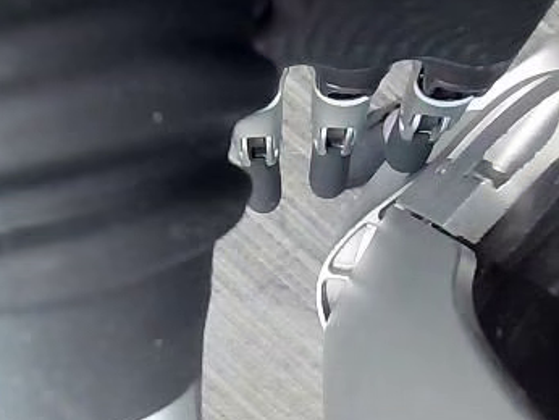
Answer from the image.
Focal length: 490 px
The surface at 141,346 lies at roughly 5.9 centimetres from the camera.
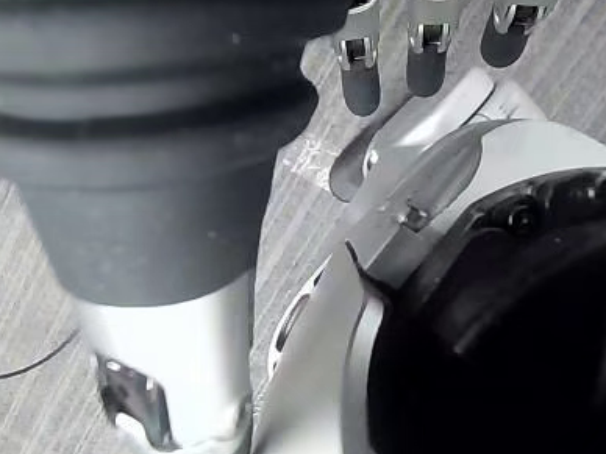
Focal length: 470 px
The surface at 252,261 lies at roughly 6.9 centimetres from the camera.
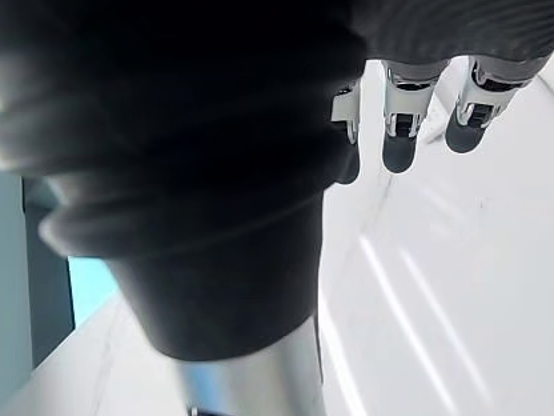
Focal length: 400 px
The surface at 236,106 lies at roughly 5.4 centimetres from the camera.
